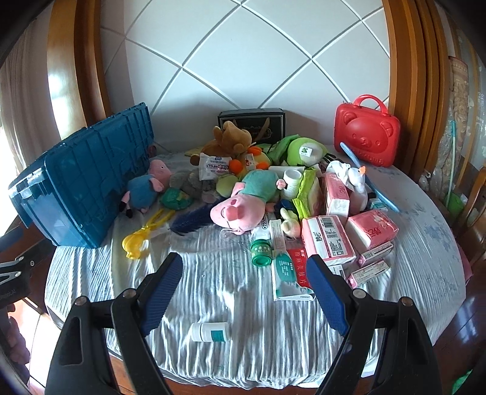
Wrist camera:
To move the yellow clip toy toward the middle of the image, do I slide it left or right?

Right.

Which side of centre would the yellow clip toy appear on in a copy of this photo wrongly mirrored left-to-right twice, left or right?

Left.

Using a camera frame where z increases straight out from the lens, is the z value of the small white bottle at 210,332 larger than that of the green jar?

No.

